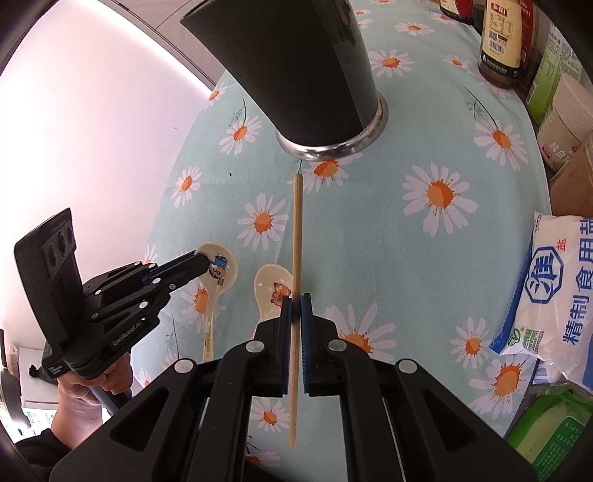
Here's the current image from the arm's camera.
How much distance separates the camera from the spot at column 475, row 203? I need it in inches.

5.2 inches

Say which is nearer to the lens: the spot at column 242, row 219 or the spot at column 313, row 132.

The spot at column 313, row 132

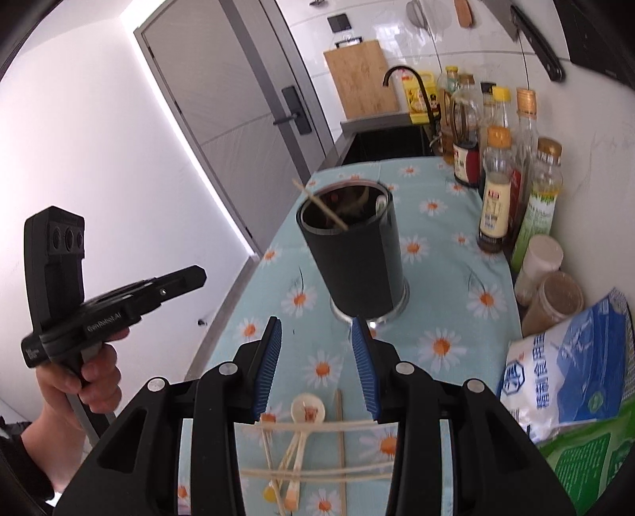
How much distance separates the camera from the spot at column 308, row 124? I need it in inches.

43.9 inches

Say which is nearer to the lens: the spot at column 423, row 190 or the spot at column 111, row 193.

The spot at column 423, row 190

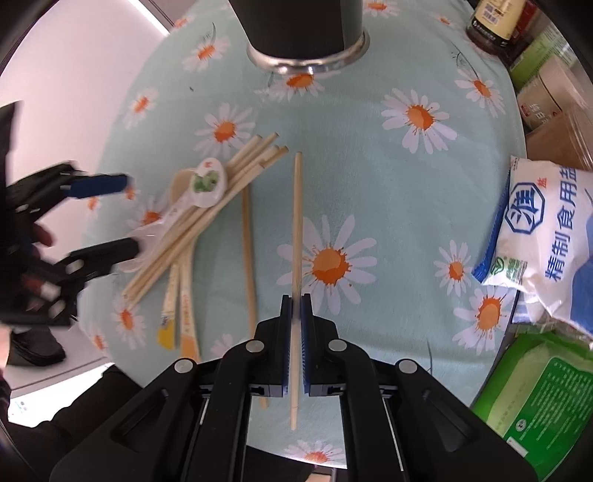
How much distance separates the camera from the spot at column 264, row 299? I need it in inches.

6.1 inches

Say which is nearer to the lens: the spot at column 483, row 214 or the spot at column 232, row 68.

The spot at column 483, row 214

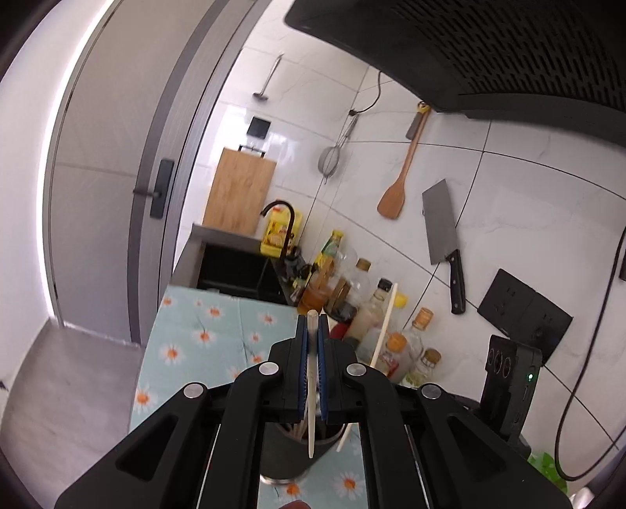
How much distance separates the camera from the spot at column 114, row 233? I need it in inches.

35.6 inches

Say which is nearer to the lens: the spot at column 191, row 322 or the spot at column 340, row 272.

The spot at column 191, row 322

